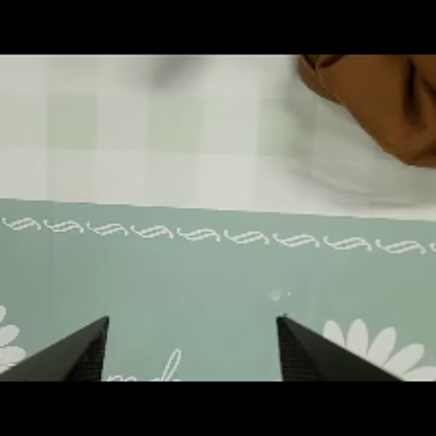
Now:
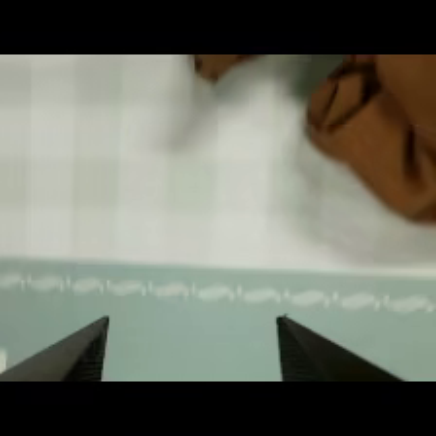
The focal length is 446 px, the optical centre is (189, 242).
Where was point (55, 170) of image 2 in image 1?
[27, 100]
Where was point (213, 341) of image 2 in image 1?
[197, 285]
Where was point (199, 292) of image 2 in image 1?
[183, 234]
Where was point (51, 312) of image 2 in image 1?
[29, 254]
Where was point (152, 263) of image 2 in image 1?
[135, 204]
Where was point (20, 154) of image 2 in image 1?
out of view
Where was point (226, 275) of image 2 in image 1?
[213, 216]
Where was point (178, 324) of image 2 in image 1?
[161, 267]
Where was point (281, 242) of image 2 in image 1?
[271, 181]
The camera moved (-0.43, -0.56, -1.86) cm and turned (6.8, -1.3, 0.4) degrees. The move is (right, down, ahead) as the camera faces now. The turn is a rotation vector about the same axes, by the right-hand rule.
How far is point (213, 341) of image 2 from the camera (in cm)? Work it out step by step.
Same point in image 1: (197, 285)
Lens distortion: small
With the camera's turn undone = (197, 285) rotated by (-6.8, 1.3, -0.4) degrees = (208, 339)
Disparity in x = 208 - 213 = -5 px, too small to triangulate
Estimated depth ≈ 35.4 cm
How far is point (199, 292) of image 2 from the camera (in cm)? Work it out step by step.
Same point in image 1: (183, 234)
Lens distortion: small
With the camera's turn undone = (183, 234) rotated by (-6.8, 1.3, -0.4) degrees = (193, 287)
Disparity in x = 193 - 199 = -6 px, too small to triangulate
Estimated depth ≈ 35.7 cm
